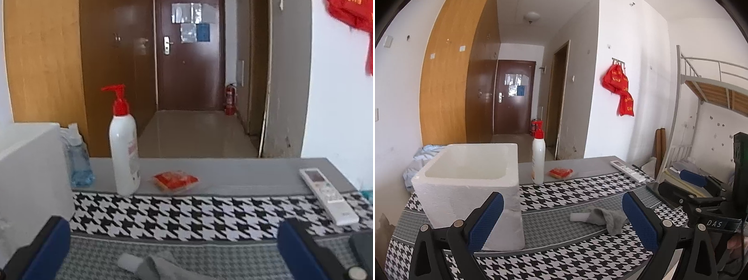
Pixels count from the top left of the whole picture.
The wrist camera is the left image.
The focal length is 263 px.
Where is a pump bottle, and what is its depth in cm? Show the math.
Location: (125, 149)
Edges: (116, 84), (130, 195)
Size in pixels = √((130 − 116)² + (195 − 84)²) = 112 px
True size ≈ 20.2 cm
Depth = focal length × true size / size in pixels = 263 × 20.2 / 112 = 47.4 cm
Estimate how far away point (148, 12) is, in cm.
316.7
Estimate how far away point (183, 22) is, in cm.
358.6
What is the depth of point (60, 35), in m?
1.366
